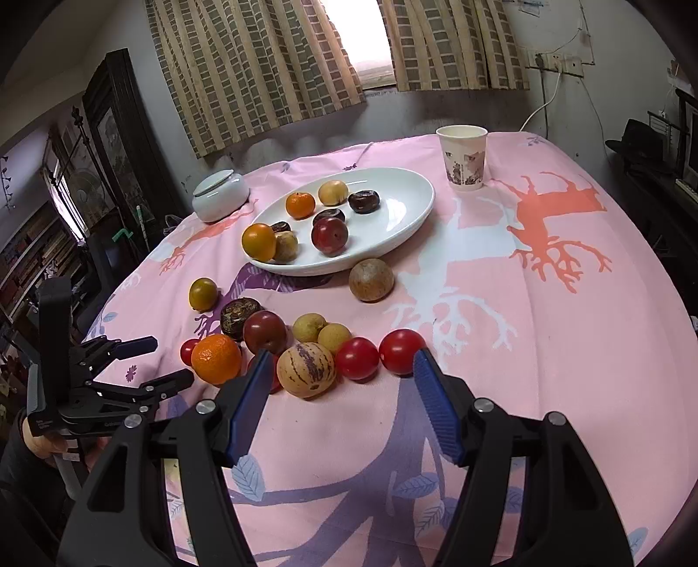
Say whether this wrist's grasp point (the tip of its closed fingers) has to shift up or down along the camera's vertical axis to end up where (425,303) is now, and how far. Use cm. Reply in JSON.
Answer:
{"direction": "up", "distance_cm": 2.1}

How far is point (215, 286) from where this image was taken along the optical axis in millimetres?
307

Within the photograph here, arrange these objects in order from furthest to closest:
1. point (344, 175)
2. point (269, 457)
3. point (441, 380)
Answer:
1. point (344, 175)
2. point (269, 457)
3. point (441, 380)

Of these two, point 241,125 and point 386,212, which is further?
point 241,125

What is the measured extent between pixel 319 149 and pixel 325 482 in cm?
120.6

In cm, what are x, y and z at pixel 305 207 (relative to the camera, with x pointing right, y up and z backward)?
(-5.9, 11.4, -38.0)

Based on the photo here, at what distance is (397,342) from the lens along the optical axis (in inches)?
6.79

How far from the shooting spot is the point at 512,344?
162 mm

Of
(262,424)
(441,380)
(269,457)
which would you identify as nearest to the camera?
(441,380)

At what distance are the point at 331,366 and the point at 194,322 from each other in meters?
0.214

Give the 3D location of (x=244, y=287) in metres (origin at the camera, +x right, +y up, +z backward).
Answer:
(-0.123, -0.003, -0.310)

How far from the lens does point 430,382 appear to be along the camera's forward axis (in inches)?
3.87

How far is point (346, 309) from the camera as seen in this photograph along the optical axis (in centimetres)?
24.4

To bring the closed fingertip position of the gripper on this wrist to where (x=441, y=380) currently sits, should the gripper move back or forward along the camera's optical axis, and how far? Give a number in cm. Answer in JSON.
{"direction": "back", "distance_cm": 3.7}

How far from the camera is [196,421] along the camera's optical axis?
6.6 centimetres

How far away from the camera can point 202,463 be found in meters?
0.050

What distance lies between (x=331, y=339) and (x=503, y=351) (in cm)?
12.7

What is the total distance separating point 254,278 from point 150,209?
1.587 m

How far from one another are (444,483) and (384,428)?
0.055m

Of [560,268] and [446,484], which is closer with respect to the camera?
[446,484]

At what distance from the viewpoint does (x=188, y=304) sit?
32.6cm

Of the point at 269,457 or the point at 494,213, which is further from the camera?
the point at 494,213

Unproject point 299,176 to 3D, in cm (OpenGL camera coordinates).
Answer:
(-9.9, 23.3, -54.1)

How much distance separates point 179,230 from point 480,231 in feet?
2.078

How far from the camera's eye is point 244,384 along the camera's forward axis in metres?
0.091

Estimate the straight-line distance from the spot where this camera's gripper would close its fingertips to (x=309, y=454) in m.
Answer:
0.085

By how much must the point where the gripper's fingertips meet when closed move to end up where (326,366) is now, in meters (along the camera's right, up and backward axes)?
(-0.014, -0.017, -0.042)
